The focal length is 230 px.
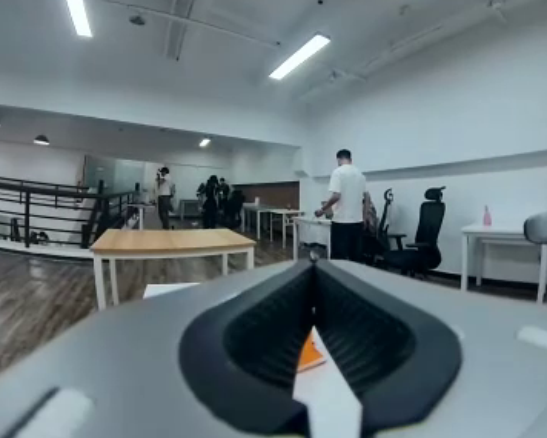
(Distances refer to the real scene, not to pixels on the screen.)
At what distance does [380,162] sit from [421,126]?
0.762 m

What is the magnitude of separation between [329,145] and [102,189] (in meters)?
4.847

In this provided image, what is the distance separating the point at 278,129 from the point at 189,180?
241.9 centimetres

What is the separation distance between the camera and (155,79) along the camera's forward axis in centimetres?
291.8

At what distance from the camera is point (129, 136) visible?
445.3 centimetres

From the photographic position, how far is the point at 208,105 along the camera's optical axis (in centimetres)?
333.2

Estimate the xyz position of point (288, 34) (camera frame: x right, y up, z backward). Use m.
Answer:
(0.118, 2.342, -2.345)

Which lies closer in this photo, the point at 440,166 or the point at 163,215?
the point at 440,166

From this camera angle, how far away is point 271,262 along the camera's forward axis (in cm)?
364.2

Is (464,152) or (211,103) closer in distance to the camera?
(464,152)

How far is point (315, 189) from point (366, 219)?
5.383 ft

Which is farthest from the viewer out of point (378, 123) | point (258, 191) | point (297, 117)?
point (258, 191)

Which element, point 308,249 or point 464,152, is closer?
point 464,152

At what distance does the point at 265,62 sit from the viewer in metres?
3.036

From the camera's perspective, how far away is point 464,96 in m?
1.699

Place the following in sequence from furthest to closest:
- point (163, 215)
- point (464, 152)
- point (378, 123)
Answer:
point (163, 215), point (378, 123), point (464, 152)

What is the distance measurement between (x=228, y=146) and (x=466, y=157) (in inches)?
188.64

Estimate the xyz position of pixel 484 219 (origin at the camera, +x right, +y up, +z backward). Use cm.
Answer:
(196.9, -13.3, -170.5)

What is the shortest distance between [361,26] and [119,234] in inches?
129.36

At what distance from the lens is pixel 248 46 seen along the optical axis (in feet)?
8.750

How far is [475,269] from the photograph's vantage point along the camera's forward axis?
198.8 centimetres

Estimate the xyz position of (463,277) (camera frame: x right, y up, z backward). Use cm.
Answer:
(165.8, -64.0, -174.0)

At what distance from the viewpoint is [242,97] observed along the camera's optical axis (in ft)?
11.648
